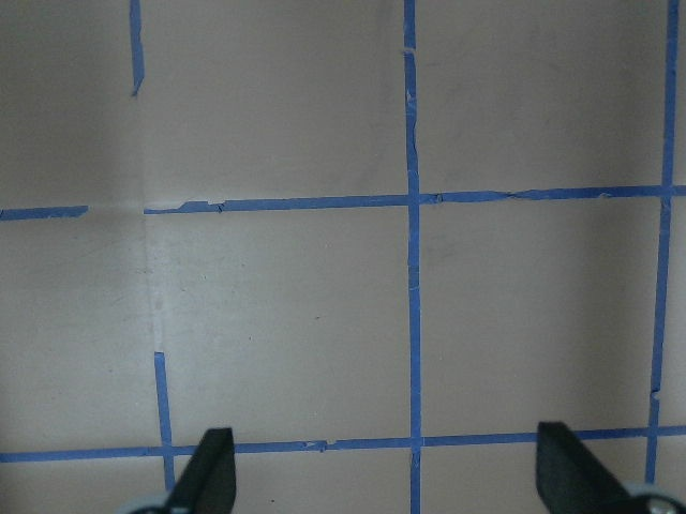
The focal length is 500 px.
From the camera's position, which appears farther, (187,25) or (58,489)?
(58,489)

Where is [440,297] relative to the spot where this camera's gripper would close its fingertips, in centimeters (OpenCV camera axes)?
(7.9, -1.9, 31.8)

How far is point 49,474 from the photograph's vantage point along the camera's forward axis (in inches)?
19.65

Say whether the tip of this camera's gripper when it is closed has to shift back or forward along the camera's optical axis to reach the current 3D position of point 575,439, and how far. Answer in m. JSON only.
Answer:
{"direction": "back", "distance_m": 0.029}

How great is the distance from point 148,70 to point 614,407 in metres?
0.549

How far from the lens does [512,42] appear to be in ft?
1.457

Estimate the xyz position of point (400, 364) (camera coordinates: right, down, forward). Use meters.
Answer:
(0.054, 0.105, 0.487)

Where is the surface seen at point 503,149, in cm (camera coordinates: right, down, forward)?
(14.5, -9.9, 45.8)

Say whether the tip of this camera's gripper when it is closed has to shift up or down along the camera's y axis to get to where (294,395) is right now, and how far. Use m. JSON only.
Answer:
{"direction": "down", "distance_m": 0.079}

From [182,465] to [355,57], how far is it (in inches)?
16.84

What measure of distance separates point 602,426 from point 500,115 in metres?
0.326

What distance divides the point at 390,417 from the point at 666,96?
39.6 centimetres

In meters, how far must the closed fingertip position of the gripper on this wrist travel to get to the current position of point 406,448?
0.370

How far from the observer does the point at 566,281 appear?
0.477m

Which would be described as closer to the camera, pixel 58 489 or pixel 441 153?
pixel 441 153

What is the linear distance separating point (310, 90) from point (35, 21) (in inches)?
9.80

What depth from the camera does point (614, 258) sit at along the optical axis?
47.5 centimetres

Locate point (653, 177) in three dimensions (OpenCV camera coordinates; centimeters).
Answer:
(28.7, -7.5, 46.4)

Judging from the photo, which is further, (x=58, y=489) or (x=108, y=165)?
(x=58, y=489)

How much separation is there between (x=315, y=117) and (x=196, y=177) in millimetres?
122

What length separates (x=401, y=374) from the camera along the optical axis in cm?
48.9

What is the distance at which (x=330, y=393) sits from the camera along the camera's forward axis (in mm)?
491

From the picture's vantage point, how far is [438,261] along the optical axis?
0.473 meters

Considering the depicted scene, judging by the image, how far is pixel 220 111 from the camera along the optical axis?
45.0 cm

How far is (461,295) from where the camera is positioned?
1.569 feet
